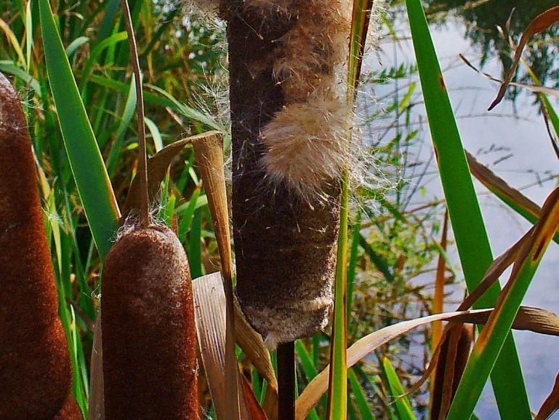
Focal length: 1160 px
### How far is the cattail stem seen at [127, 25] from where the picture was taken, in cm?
I'd estimate 31 cm.

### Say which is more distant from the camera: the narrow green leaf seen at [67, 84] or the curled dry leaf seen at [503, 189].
The curled dry leaf is the more distant one.

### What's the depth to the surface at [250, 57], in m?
Somewhere near 0.35 m.

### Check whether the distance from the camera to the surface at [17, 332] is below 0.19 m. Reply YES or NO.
NO

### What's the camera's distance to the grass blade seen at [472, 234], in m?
That's 0.37 m.

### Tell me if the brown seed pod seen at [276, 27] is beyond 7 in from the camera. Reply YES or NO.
YES

